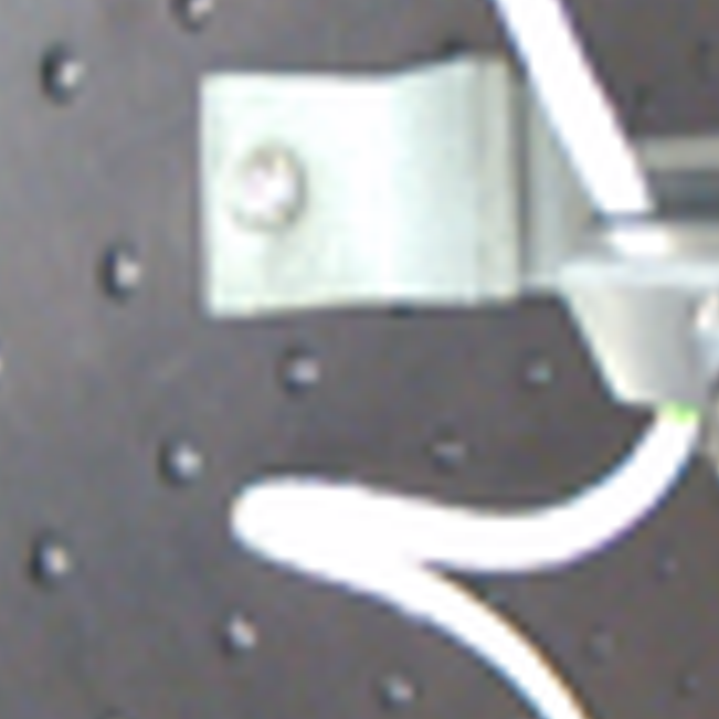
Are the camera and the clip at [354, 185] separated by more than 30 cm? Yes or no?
no
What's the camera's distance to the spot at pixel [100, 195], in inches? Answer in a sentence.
The spot at pixel [100, 195] is at a depth of 6.4 in.
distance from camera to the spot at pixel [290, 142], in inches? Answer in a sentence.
Seen from the camera, the spot at pixel [290, 142] lies at a depth of 7.1 in.
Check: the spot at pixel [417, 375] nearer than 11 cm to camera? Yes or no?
no
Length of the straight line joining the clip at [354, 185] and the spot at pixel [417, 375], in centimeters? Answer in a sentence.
A straight line from the clip at [354, 185] to the spot at pixel [417, 375] would be 3.0 cm long.
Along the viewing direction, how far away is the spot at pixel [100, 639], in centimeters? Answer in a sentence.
The spot at pixel [100, 639] has a depth from the camera of 16.5 cm.
